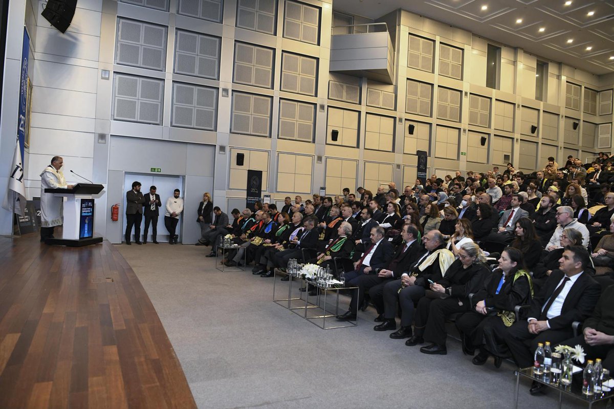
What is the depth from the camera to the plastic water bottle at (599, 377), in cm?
271.5
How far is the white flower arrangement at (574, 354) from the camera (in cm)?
302.1
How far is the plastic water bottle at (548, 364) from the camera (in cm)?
293.1
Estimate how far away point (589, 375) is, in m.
2.707
